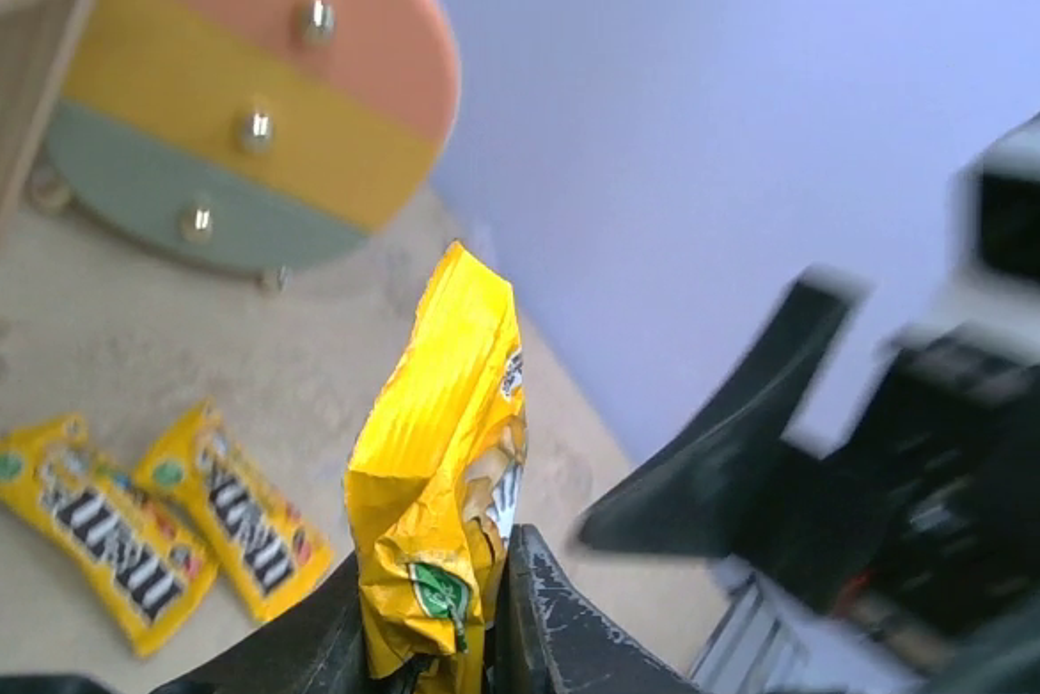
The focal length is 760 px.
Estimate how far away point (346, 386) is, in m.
0.566
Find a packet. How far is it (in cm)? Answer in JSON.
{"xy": [39, 469], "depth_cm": 36.7}
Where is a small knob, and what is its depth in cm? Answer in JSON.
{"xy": [196, 222], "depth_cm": 47.0}
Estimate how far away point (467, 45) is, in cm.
78.9
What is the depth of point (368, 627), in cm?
9.4
